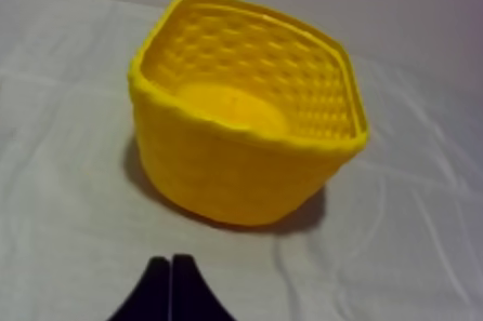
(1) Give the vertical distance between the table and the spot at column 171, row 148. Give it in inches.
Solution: 3
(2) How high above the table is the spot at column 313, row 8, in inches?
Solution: 2
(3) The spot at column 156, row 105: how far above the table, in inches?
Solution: 4
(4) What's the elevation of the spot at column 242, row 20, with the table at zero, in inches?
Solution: 3
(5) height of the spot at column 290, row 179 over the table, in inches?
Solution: 3
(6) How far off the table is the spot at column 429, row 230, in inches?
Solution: 0
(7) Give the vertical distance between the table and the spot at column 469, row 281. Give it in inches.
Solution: 0
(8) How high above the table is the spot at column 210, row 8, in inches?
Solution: 4
